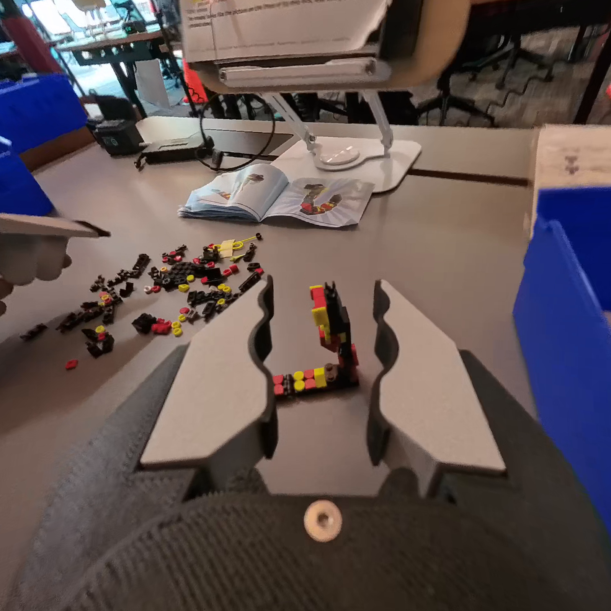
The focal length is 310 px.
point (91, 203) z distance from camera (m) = 0.548
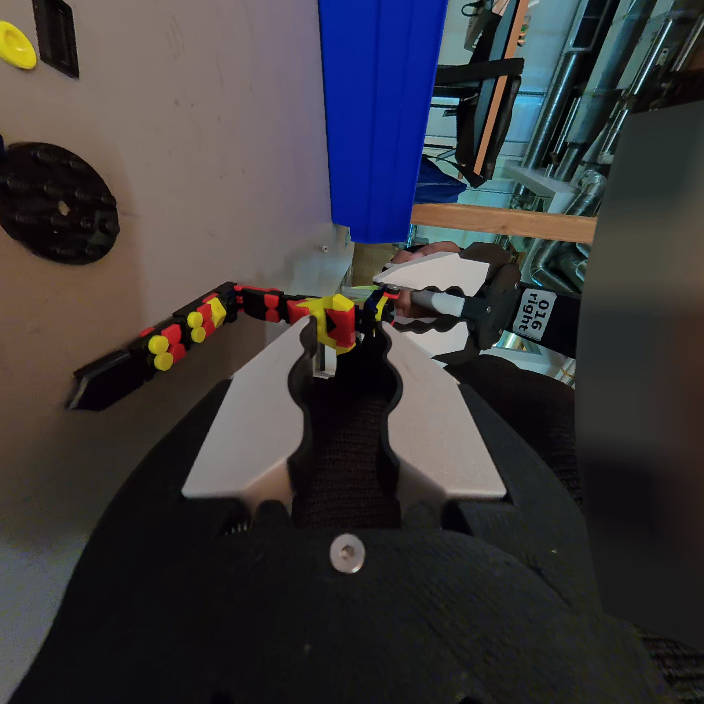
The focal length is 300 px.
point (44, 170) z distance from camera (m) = 0.080
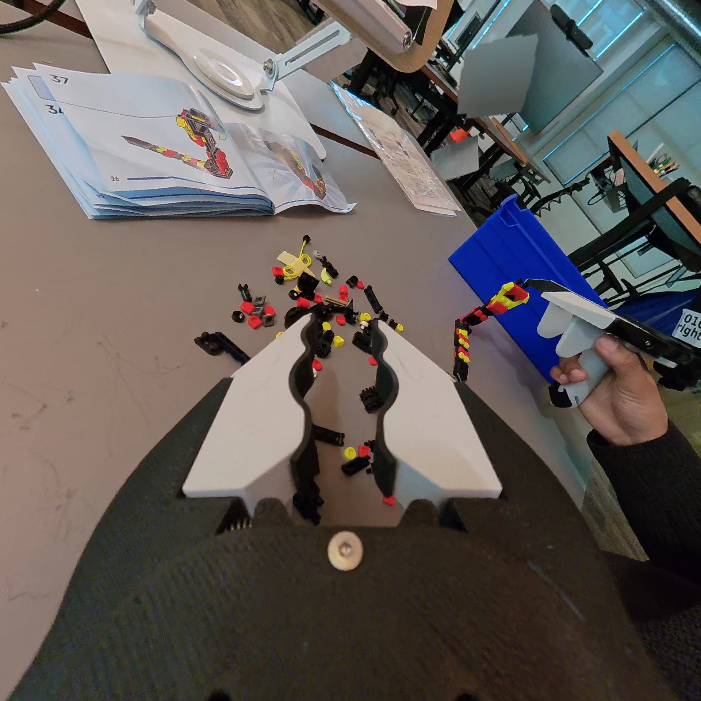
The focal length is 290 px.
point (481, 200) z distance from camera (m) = 4.141
